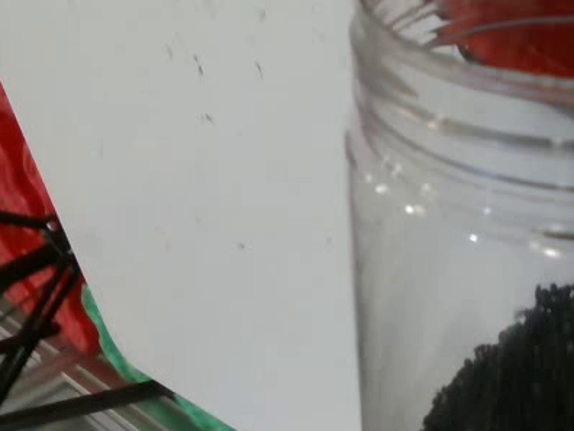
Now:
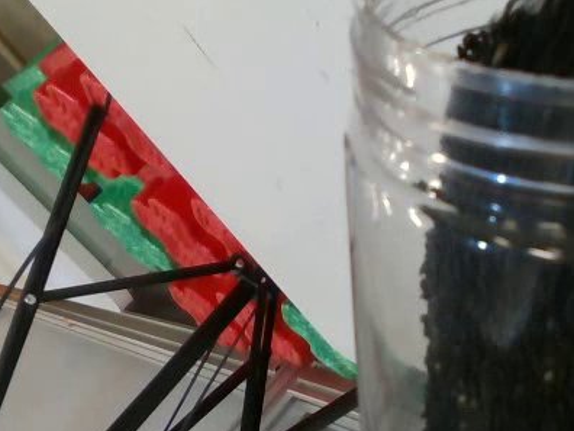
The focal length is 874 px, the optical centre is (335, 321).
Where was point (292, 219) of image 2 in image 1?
[108, 195]
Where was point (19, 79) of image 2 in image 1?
out of view
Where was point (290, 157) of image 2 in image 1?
[123, 130]
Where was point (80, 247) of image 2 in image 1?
out of view
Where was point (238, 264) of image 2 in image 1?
[49, 226]
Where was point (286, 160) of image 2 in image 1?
[118, 131]
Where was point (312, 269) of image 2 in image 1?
[114, 253]
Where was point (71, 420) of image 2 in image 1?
out of view
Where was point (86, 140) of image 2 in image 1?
out of view
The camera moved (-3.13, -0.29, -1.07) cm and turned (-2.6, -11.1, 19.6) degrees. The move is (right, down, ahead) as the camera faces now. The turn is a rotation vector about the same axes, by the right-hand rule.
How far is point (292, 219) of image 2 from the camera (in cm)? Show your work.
In image 1: (108, 195)
Lens distortion: small
Without the rotation = (108, 195) rotated by (2.6, 11.1, -19.6) degrees = (244, 213)
Shift in x = 244 − 292 = -48 px
Pixels from centre = 244 − 335 = -91 px
Depth = (focal length × move right − pixels from centre × move ahead) / shift = (874 × (-3.13) − (-91) × (-1.07)) / (-48) = (-2735.62 − 97.37) / (-48) = -2832.99 / (-48) = 59.0 cm
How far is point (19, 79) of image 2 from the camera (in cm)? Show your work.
In image 1: out of view, so can't triangulate
Depth ≈ 105.8 cm
